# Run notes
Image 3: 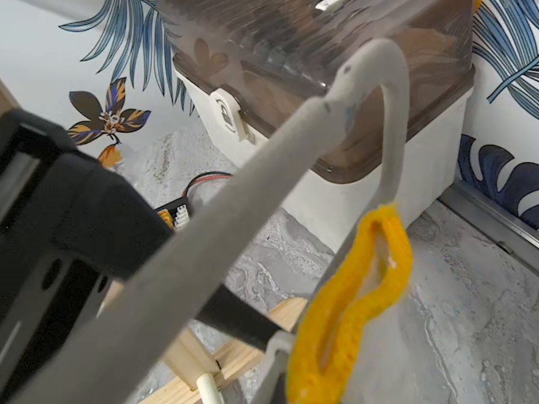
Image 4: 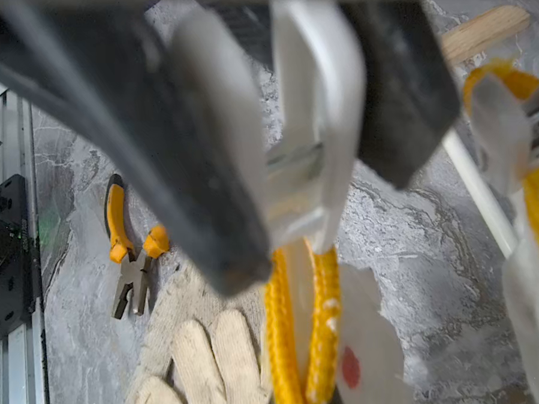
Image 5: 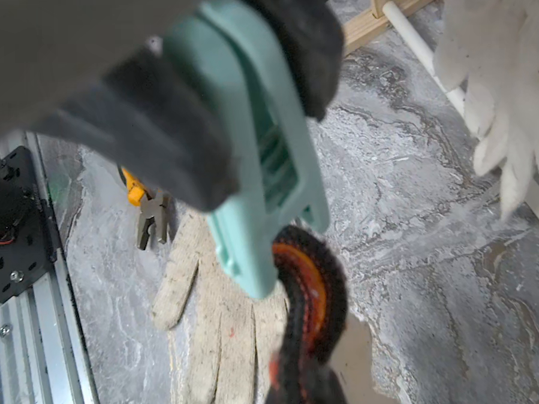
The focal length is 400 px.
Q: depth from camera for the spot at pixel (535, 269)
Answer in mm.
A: As far as I can tell, the spot at pixel (535, 269) is 277 mm from the camera.
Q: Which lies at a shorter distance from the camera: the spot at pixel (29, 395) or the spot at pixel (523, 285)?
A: Depth-wise, of the spot at pixel (29, 395) and the spot at pixel (523, 285), the nearer is the spot at pixel (523, 285).
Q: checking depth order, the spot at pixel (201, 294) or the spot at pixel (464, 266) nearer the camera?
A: When the spot at pixel (201, 294) and the spot at pixel (464, 266) are compared by distance to the camera, the closer is the spot at pixel (464, 266).
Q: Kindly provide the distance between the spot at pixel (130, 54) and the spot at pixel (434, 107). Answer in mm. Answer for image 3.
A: The real-world distance between the spot at pixel (130, 54) and the spot at pixel (434, 107) is approximately 488 mm.
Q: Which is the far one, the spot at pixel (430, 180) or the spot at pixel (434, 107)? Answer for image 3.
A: Depth comparison of the spot at pixel (430, 180) and the spot at pixel (434, 107): the farther is the spot at pixel (430, 180).
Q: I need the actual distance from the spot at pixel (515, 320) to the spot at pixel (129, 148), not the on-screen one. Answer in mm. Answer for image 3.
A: The segment joining the spot at pixel (515, 320) and the spot at pixel (129, 148) has a length of 617 mm.
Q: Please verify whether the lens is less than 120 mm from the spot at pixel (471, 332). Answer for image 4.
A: no
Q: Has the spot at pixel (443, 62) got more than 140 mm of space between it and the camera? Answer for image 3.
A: yes
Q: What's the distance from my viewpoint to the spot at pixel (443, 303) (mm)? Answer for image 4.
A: The distance from the camera to the spot at pixel (443, 303) is 282 mm.
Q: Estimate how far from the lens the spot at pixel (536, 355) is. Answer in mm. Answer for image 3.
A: The spot at pixel (536, 355) has a depth from the camera of 323 mm.
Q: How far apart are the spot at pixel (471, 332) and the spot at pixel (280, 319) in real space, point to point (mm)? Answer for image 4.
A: Measured point to point, the spot at pixel (471, 332) and the spot at pixel (280, 319) are 234 mm apart.
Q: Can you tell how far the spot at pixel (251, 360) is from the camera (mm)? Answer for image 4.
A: The spot at pixel (251, 360) is at a depth of 321 mm.
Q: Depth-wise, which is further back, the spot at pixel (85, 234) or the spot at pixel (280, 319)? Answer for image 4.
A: Out of the spot at pixel (85, 234) and the spot at pixel (280, 319), the one further from the camera is the spot at pixel (85, 234).
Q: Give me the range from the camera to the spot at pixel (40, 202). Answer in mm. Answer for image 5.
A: Seen from the camera, the spot at pixel (40, 202) lies at a depth of 530 mm.
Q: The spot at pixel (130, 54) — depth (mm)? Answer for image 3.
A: The distance from the camera to the spot at pixel (130, 54) is 636 mm.
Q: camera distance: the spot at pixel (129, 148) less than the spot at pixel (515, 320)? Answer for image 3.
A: no
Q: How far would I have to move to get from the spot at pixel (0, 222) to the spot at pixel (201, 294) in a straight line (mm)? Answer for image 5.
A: The spot at pixel (0, 222) and the spot at pixel (201, 294) are 275 mm apart.
